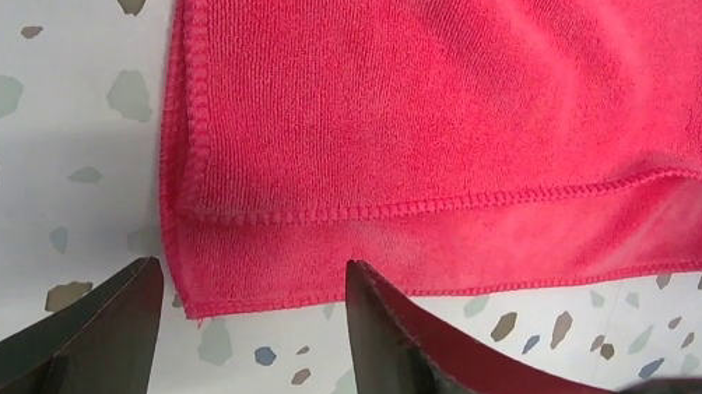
**Question:** Please find the distance between the pink towel at [445, 74] and the gripper's fingertips. Measure in m. A rough figure will do.
**Answer:** roughly 0.10 m

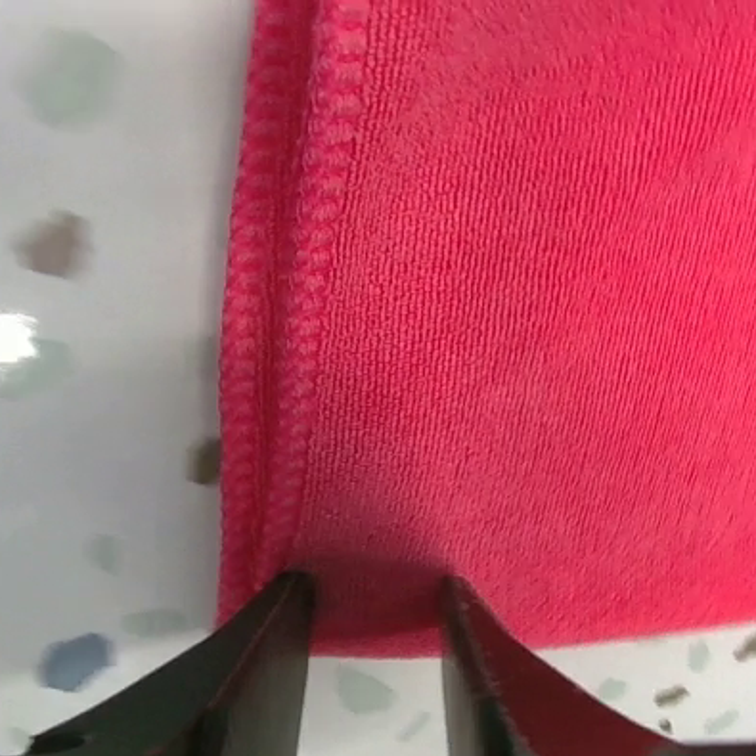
**Question:** Please find the distance between the towel at [619, 330] and the gripper's fingertips. Measure in m. A rough figure will do.
**Answer:** roughly 0.07 m

